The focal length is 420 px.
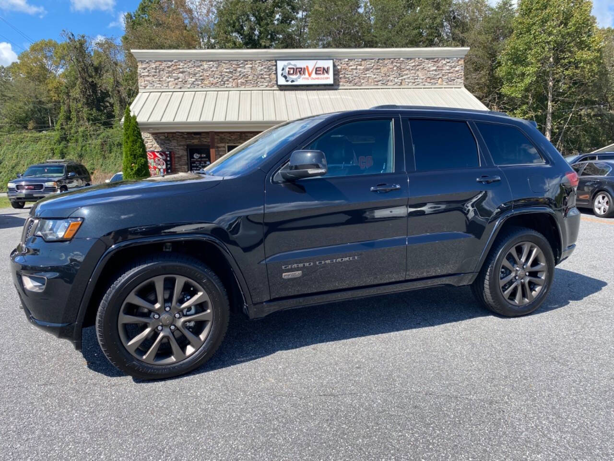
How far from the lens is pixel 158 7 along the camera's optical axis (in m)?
44.3

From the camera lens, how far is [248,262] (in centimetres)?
305

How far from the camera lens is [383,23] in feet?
119

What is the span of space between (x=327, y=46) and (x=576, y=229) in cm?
3755

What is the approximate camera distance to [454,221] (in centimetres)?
363

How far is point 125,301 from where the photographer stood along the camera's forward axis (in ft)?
9.27

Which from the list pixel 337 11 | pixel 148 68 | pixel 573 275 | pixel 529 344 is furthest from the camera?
pixel 337 11

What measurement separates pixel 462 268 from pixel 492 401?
1.36 metres

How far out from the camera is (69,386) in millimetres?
2920

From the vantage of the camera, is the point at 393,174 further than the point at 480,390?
Yes

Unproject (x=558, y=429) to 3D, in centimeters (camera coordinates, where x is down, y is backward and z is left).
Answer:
(113, -237, -143)

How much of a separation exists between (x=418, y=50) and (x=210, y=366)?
19.3 meters

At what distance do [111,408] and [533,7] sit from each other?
3231 centimetres

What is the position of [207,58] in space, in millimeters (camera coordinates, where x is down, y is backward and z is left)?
(-7684, -18688, 4438)

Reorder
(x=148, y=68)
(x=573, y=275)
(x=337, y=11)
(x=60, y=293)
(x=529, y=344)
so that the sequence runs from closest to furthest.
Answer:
(x=60, y=293) → (x=529, y=344) → (x=573, y=275) → (x=148, y=68) → (x=337, y=11)

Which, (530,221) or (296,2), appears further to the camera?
(296,2)

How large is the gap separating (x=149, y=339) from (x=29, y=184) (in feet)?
51.4

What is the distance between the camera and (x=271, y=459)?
2.18m

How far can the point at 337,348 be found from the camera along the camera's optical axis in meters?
3.41

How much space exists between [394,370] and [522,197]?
6.86 feet

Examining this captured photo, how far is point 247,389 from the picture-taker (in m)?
2.85

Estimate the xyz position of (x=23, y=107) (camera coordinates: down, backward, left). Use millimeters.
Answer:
(-12501, -42375, 28779)

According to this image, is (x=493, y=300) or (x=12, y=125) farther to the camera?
(x=12, y=125)
